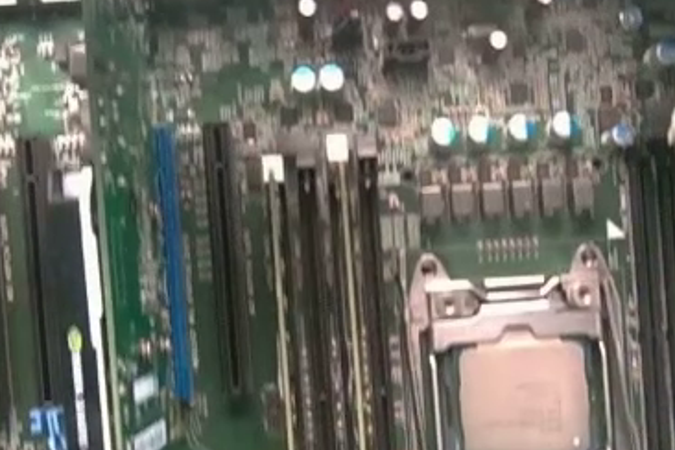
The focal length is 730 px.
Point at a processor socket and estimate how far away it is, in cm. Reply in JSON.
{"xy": [513, 408], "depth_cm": 24.7}
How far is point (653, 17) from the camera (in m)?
0.26
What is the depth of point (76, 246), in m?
0.18
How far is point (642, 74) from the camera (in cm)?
25.5
